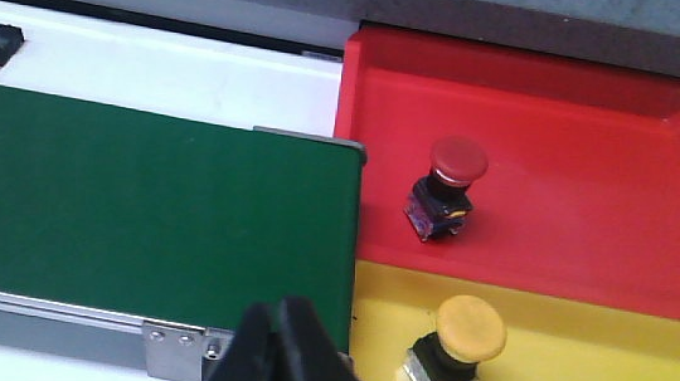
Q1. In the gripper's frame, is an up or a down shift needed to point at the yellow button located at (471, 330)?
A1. down

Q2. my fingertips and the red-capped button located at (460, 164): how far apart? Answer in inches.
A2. 12.6 in

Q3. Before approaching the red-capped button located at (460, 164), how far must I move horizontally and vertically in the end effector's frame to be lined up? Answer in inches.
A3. right by 4.7 in, down by 2.5 in

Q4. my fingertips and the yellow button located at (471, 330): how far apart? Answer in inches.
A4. 9.7 in

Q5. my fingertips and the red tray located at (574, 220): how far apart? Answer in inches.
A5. 17.2 in

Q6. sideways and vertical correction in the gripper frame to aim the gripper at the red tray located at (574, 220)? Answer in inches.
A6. right by 9.0 in, down by 5.1 in

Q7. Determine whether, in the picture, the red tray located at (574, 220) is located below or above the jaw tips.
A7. above

